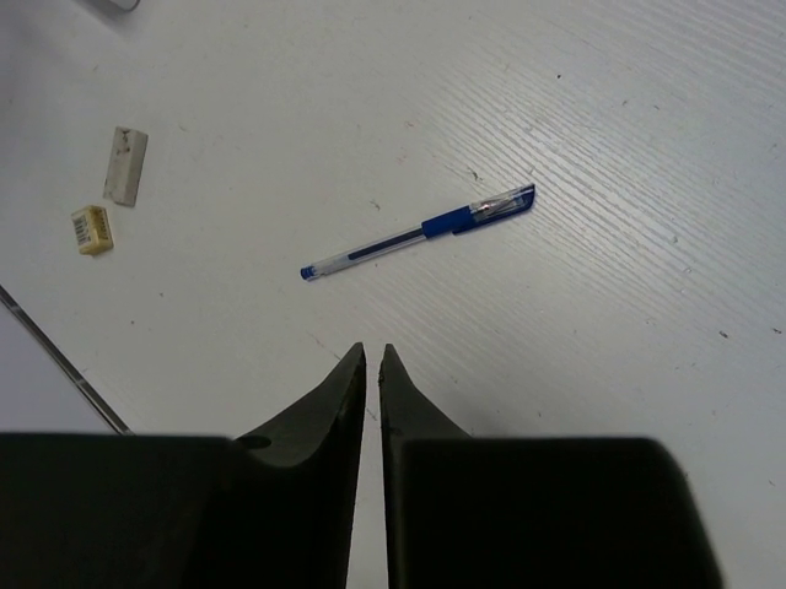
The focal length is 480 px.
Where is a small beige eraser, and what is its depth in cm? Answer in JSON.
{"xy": [129, 144], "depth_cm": 34.5}
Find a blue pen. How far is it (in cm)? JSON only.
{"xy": [486, 211], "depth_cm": 26.7}
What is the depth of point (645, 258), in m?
0.245
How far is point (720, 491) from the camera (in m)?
0.235
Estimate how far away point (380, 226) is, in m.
0.293
